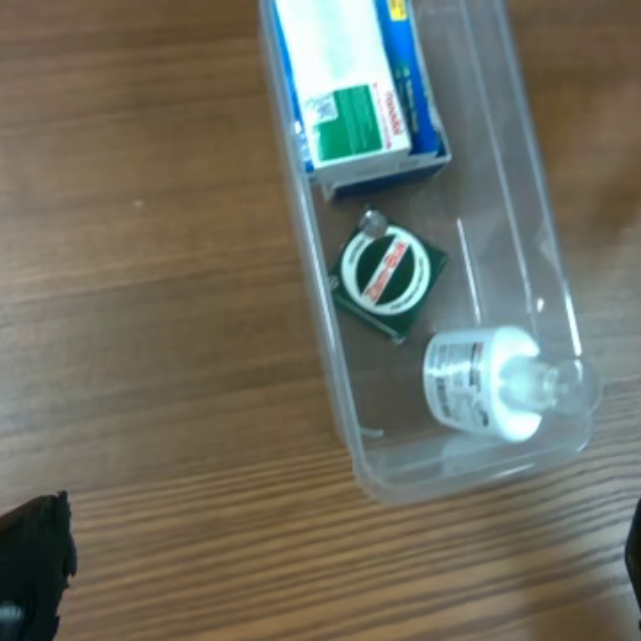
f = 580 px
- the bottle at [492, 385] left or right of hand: right
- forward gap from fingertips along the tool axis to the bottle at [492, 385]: 7.1 inches
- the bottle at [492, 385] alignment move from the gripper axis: right by 2.8 inches and down by 3.4 inches
